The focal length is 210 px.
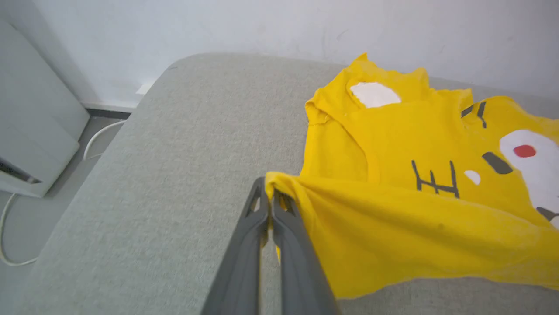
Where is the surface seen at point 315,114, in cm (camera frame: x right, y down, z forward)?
(4.9, -5.0, 28.8)

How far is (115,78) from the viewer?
28.46 inches

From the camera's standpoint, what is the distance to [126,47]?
0.61m

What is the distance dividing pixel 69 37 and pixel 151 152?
0.67m

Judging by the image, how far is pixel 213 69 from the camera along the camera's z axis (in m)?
0.39

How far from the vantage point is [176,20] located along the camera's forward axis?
1.740ft

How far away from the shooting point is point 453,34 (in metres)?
0.45

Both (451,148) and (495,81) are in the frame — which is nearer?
(451,148)

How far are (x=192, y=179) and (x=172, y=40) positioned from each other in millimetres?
518

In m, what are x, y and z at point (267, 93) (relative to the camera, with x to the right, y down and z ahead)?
(-0.016, -0.090, 0.333)

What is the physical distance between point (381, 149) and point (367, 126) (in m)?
0.04

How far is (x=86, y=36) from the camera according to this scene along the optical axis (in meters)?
0.59

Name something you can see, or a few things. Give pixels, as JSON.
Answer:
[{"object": "garment", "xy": [384, 236]}]

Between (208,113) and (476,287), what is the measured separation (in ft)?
1.12

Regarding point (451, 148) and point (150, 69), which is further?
point (150, 69)

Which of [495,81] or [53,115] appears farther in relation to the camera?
[53,115]

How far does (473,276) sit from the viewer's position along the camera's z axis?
176mm

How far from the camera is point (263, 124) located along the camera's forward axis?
285mm
